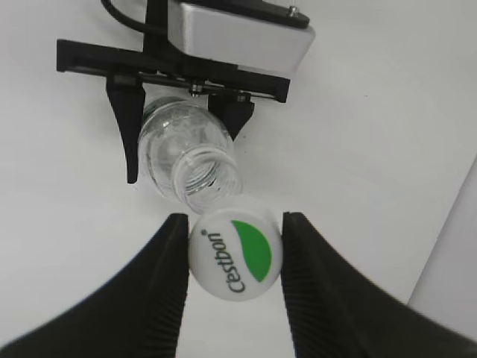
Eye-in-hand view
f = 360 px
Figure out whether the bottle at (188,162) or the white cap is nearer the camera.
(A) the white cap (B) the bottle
A

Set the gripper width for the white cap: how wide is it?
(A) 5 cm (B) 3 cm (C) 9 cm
B

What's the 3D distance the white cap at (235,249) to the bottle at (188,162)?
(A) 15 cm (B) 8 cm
B

